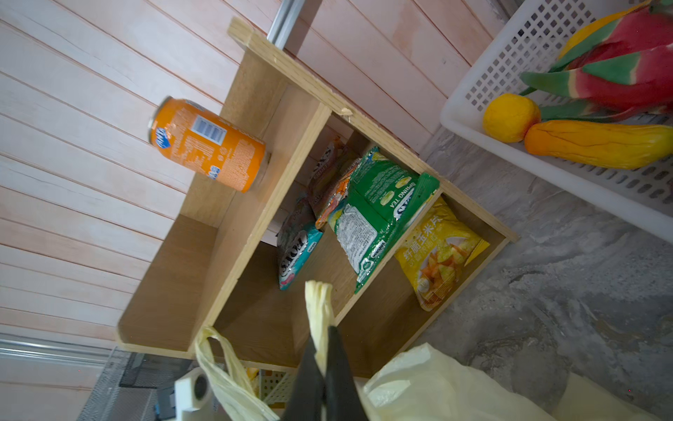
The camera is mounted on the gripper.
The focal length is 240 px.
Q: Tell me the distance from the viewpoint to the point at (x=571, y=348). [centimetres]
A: about 24.4 cm
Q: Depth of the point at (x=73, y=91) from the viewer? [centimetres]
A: about 41.5 cm
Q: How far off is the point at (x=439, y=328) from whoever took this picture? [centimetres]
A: about 36.2 cm
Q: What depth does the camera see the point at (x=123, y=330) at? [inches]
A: about 10.2 in
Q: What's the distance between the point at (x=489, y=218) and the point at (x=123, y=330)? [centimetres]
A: about 44.2 cm
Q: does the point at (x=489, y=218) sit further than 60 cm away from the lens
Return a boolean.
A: false
